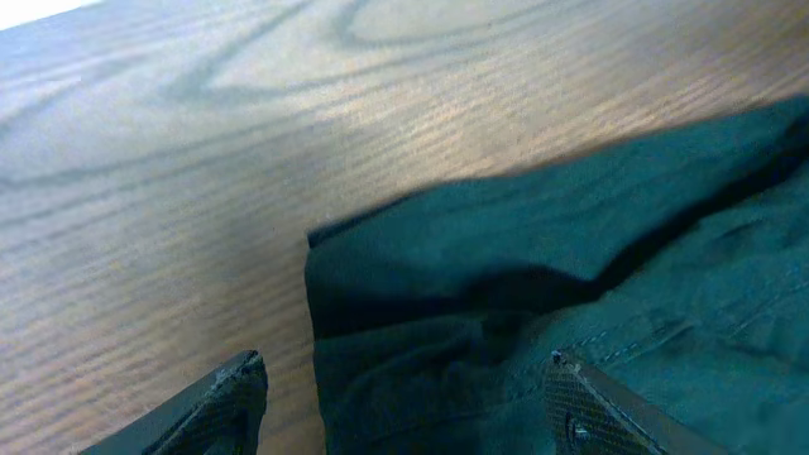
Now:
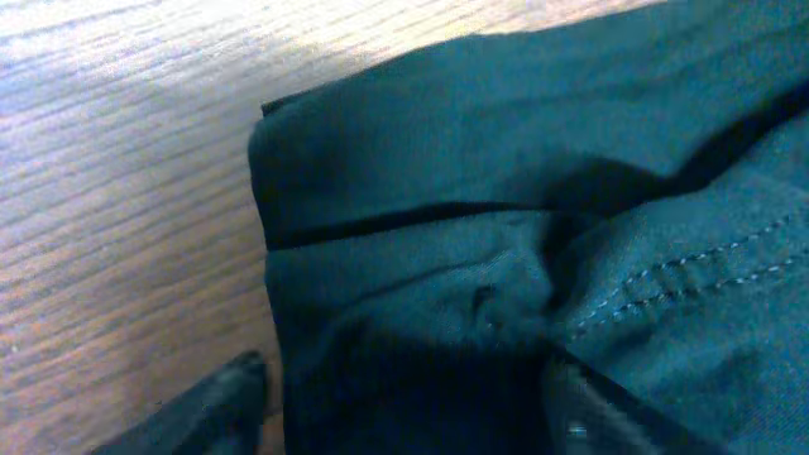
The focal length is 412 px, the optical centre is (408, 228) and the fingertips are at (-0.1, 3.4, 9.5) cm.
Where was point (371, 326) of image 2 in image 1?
[375, 387]
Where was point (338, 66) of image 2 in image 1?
[359, 197]
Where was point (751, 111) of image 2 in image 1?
[658, 223]
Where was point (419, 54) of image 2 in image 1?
[414, 203]
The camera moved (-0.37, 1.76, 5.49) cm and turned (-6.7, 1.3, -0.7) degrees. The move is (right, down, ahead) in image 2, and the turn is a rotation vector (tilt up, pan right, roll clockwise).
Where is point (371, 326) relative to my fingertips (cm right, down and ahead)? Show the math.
Match in image 1: (375, 387)
Lens distortion: small, but the parallax is too slight for a reliable depth
Depth by eye ≈ 9.3 cm
Right of the camera = (x - centre x) * depth / focal length = (371 - 408) * 9.3 / 412 = -0.8 cm
Down from the camera = (y - centre y) * depth / focal length = (326 - 228) * 9.3 / 412 = 2.2 cm
From the fingertips = (right, down, depth) - fingertips = (-0.8, 2.2, 9.3) - (-0.1, 3.4, 9.5) = (-0.7, -1.2, -0.2) cm
Would the fingertips close on that exact spot? maybe
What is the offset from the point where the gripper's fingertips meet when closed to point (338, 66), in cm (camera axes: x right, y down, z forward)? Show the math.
Match in image 1: (359, 197)
Lens distortion: small
Without the rotation = (359, 197) rotated by (6.7, -1.3, 0.7) degrees = (349, 147)
Shift in y = 147 - 66 = 81 px
Pixels from centre = 147 - 228 = -81 px
Depth = (focal length * move down - pixels from centre * move ahead) / shift = (412 * 1.76 - (-81) * 5.49) / 81 = (725.12 - (-444.69)) / 81 = 1169.81 / 81 = 14.4 cm
Right of the camera = (x - centre x) * depth / focal length = (338 - 408) * 14.4 / 412 = -2.4 cm
Down from the camera = (y - centre y) * depth / focal length = (66 - 228) * 14.4 / 412 = -5.7 cm
From the fingertips = (right, down, depth) - fingertips = (-2.4, -5.7, 14.4) - (-0.1, 3.4, 9.5) = (-2.3, -9.1, 4.9) cm
Would the fingertips close on that exact spot? no
